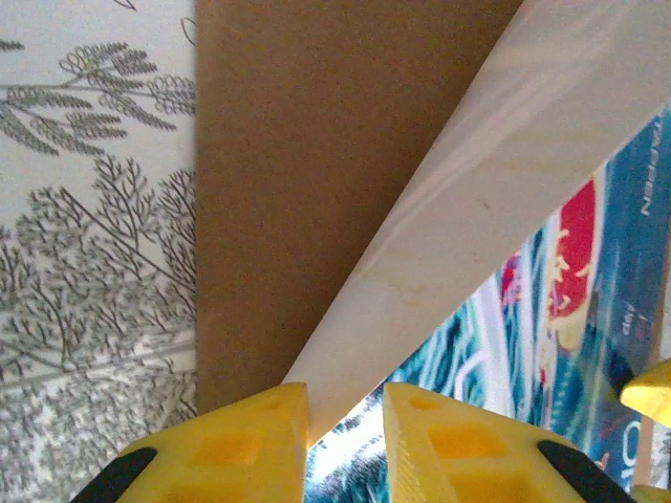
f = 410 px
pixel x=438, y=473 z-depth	5.7 centimetres
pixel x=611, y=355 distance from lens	24.0 centimetres
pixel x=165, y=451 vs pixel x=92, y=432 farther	Pixel x=92, y=432
